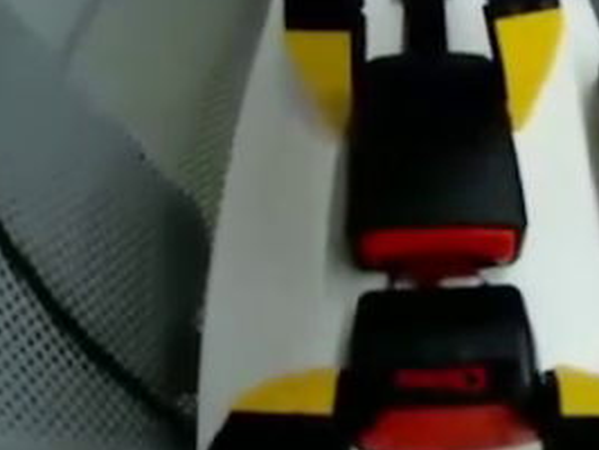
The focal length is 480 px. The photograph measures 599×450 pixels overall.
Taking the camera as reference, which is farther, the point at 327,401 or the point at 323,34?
the point at 323,34

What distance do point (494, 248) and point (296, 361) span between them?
71mm

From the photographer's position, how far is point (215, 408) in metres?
0.15

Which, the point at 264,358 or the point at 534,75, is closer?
the point at 534,75

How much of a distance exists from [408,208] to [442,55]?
63 millimetres

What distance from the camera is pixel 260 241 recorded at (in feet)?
0.55

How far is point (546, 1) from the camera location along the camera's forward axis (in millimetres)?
109

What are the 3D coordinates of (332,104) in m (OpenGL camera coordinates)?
(0.010, 0.040, -0.156)

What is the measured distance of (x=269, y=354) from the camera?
0.15m

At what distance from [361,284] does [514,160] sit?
62 mm

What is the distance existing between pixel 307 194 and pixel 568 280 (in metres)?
0.09

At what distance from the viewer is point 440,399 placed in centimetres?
10.8

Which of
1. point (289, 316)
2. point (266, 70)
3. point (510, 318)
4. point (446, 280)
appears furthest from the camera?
point (266, 70)

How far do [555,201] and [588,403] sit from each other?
3.34 inches

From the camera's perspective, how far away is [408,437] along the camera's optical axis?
0.366 feet

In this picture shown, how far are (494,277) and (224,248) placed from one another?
0.09m

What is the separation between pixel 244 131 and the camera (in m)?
0.19

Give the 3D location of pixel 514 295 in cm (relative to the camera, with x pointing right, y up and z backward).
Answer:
(5.7, -2.0, -11.9)

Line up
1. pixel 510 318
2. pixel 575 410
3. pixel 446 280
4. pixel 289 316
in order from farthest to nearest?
1. pixel 289 316
2. pixel 446 280
3. pixel 510 318
4. pixel 575 410

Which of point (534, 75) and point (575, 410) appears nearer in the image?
point (575, 410)

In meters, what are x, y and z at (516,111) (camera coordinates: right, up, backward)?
(0.069, 0.036, -0.139)

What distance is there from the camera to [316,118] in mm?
182

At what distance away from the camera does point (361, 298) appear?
0.13m
